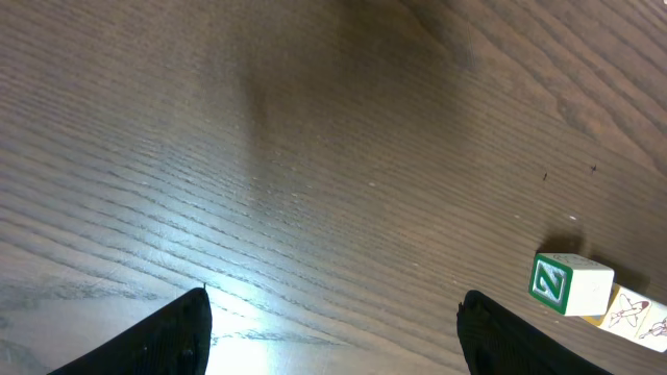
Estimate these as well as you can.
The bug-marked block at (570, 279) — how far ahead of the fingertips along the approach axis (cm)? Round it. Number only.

9

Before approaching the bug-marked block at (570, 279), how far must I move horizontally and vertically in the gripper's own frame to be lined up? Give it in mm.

right: 141 and down: 65

